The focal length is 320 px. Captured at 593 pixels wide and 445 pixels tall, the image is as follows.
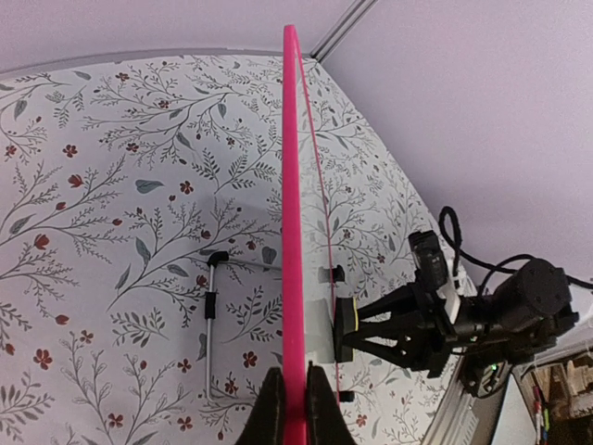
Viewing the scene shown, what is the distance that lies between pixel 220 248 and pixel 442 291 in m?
0.232

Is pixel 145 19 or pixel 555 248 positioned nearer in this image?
pixel 145 19

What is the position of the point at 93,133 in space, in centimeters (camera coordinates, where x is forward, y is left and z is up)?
(30.2, 22.9, 9.7)

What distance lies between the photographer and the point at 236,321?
1.010 ft

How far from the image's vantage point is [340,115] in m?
0.634

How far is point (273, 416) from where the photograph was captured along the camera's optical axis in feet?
0.214

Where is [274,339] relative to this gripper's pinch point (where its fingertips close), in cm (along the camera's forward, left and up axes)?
(22.9, 2.1, -7.8)

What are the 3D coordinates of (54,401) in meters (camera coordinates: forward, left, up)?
(0.174, 0.194, -0.148)

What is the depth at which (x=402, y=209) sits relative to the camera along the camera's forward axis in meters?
0.599

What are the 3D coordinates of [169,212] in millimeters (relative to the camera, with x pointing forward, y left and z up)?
(320, 133, 6)

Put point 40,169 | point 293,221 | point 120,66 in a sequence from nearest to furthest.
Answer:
point 293,221 → point 40,169 → point 120,66

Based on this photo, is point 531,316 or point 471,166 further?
point 471,166

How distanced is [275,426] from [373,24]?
31.51 inches

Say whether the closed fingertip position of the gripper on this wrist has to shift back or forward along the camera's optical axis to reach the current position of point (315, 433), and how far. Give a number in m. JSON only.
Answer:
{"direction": "back", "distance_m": 0.035}

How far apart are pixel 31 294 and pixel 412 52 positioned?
2.566 feet

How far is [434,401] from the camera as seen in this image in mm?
409

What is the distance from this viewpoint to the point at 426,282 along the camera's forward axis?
0.262 meters

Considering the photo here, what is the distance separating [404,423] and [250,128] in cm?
48.2

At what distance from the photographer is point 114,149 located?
31.1 cm

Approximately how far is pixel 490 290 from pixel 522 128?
15.88 inches

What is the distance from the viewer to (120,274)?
0.261m

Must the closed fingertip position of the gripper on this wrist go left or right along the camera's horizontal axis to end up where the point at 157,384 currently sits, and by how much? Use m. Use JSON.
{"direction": "left", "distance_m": 0.120}

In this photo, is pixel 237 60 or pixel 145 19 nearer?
pixel 145 19

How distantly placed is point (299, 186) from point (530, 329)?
12.79 inches

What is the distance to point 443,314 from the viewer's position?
0.886ft

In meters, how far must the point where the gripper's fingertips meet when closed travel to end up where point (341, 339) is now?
0.213

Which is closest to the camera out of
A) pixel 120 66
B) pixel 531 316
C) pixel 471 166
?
pixel 531 316
